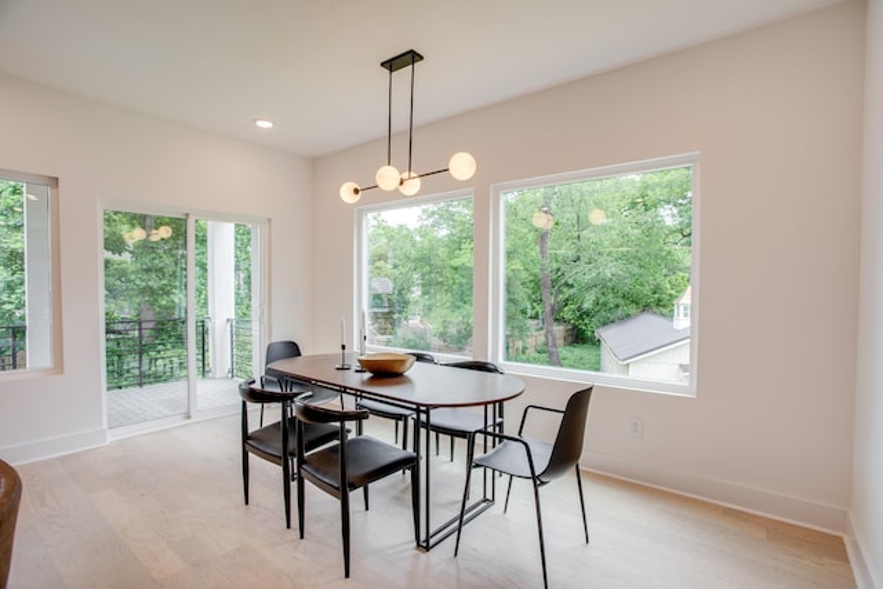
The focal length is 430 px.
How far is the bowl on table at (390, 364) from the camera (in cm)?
259.0
